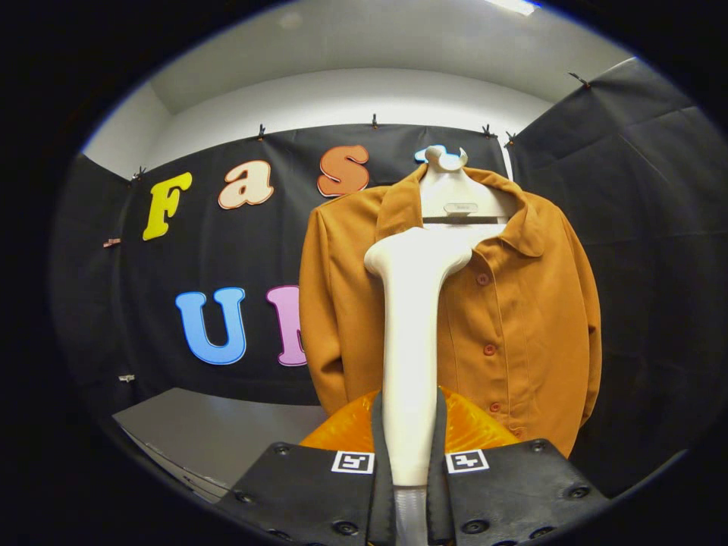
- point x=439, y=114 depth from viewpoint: 100.2 cm
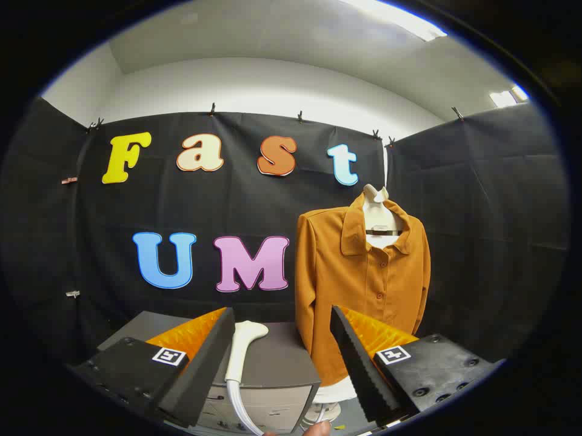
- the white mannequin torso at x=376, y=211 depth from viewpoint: 47.7 cm
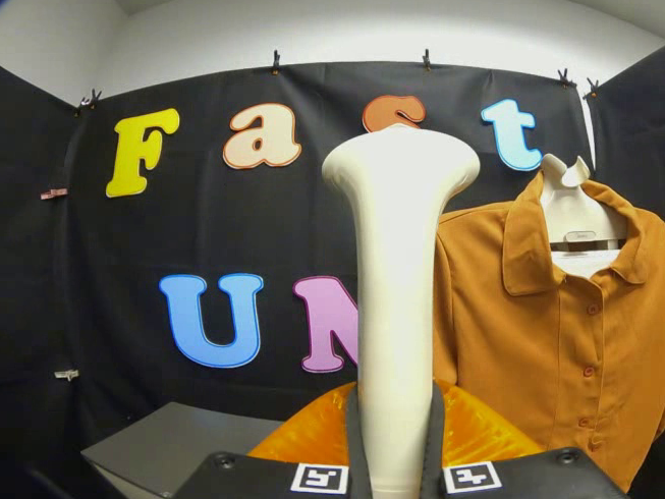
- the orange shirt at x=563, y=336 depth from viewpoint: 31.1 cm
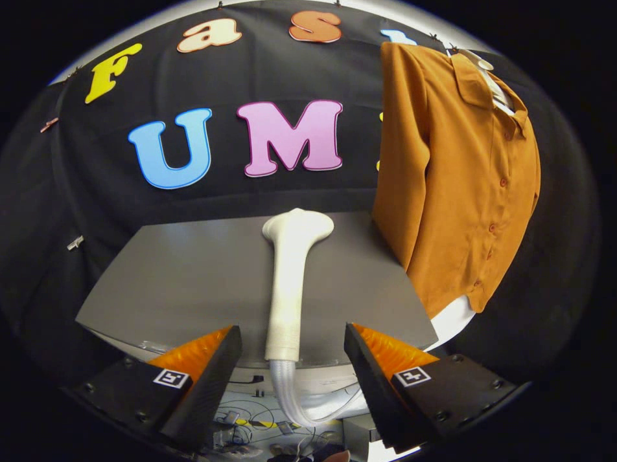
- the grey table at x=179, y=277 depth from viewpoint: 27.2 cm
